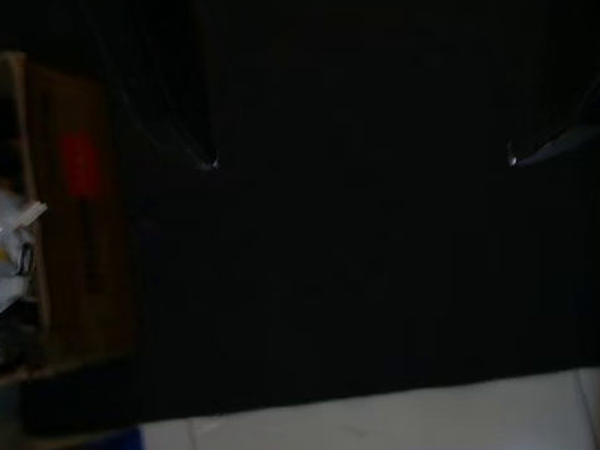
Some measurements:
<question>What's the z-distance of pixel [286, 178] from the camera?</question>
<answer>Depth: 0.570 m.</answer>
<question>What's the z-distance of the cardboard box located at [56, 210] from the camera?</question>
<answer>Depth: 0.554 m.</answer>
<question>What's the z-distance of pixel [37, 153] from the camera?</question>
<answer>Depth: 0.547 m.</answer>
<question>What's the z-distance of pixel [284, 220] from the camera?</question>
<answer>Depth: 0.570 m.</answer>
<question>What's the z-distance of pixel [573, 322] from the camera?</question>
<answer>Depth: 0.473 m.</answer>
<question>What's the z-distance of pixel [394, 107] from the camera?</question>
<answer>Depth: 0.529 m.</answer>
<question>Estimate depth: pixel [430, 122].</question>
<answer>I'd say 0.516 m.</answer>
